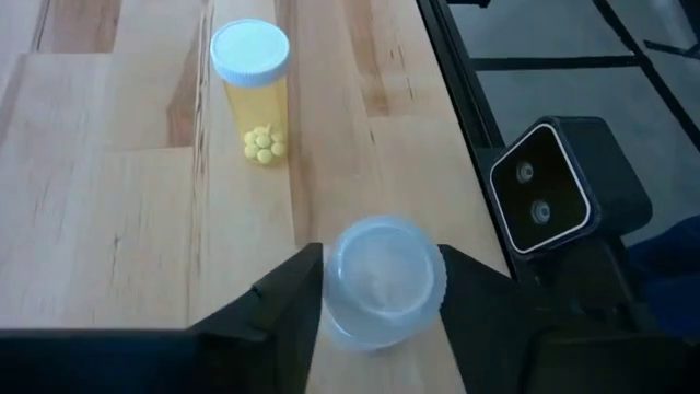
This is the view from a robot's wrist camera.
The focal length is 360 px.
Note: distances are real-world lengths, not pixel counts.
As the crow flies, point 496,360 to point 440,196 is 0.114 metres.
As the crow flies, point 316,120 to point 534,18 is 1.893 metres.
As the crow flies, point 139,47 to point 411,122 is 0.157 metres.
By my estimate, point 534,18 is 1.654 metres from the camera.
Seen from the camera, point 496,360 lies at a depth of 0.070 metres.
